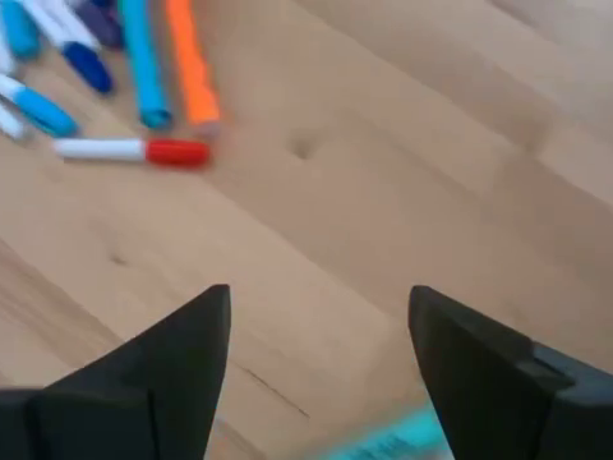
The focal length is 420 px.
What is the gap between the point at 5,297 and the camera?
8.47 inches

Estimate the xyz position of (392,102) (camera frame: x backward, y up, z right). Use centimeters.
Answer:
(-27.4, 8.4, 5.6)

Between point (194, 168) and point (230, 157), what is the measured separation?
22 mm

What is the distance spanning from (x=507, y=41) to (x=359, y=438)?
280 mm

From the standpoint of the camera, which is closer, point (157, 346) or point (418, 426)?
point (157, 346)

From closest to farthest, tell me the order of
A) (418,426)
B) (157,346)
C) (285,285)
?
1. (157,346)
2. (418,426)
3. (285,285)

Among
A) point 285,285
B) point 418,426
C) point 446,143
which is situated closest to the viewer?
point 418,426

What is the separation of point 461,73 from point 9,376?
1.075 feet

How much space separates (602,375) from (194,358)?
6.3 cm

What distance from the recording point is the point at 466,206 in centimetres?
25.9

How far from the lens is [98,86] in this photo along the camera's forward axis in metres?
0.246

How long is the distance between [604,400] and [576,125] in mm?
287

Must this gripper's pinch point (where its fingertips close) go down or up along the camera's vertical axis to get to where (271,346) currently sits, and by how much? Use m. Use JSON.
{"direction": "down", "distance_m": 0.045}

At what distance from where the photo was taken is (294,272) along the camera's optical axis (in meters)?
0.236

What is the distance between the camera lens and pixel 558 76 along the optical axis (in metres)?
0.294

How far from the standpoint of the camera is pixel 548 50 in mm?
300

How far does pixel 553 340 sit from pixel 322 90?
20.4 cm

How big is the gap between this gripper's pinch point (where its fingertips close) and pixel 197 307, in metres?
0.038

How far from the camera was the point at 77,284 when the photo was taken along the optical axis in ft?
0.727

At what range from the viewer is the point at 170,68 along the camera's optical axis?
0.264 metres

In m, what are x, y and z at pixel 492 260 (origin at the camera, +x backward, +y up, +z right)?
(-0.251, -0.018, 0.110)

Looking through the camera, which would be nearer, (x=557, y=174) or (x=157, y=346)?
(x=157, y=346)

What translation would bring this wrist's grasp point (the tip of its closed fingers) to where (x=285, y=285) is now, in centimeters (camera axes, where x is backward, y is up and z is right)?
(-12.4, -1.3, -1.7)

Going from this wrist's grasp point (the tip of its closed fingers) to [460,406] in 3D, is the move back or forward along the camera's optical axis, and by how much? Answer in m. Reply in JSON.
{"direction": "back", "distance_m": 0.027}

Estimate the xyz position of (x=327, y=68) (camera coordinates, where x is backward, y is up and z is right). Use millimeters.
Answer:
(-277, 108, 14)

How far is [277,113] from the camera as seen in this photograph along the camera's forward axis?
263 mm

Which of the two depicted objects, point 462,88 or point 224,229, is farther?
point 462,88
